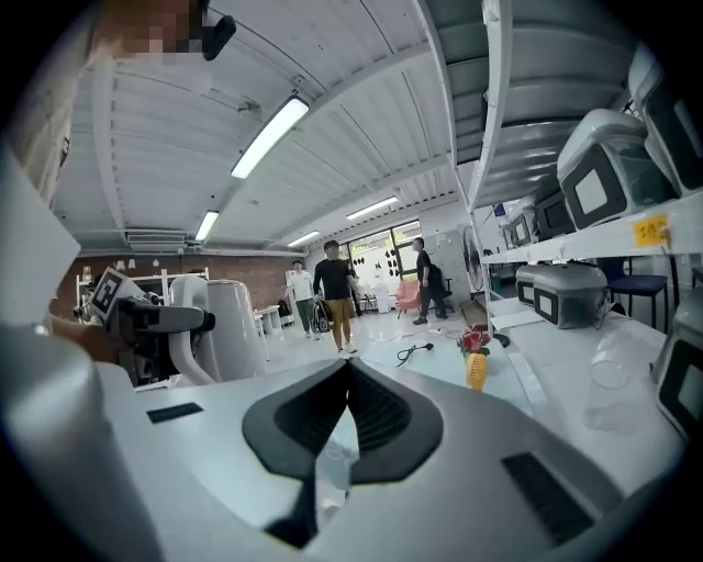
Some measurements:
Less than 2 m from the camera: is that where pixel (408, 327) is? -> no
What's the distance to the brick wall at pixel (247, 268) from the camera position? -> 4.52 m
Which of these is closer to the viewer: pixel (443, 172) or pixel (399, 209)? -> pixel (443, 172)
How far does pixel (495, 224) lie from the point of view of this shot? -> 3.29 m
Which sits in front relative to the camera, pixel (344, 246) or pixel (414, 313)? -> pixel (414, 313)
